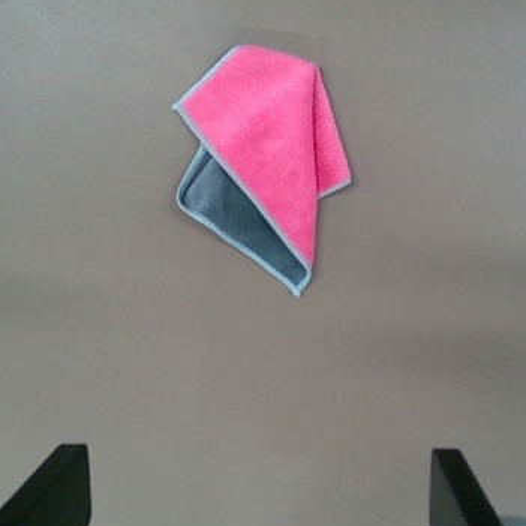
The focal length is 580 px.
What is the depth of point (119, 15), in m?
0.52
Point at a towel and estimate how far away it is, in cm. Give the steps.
Location: (271, 158)
Opposite edges: (214, 231), (323, 84)
Apparent size = sqrt((323 - 214)^2 + (231 - 84)^2) = 183 px
Actual size ≈ 17.1 cm
Distance from the camera = focal length * actual size / apparent size = 580 * 17.1 / 183 = 54.2 cm
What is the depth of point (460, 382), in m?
0.60
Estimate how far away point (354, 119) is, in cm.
54.3
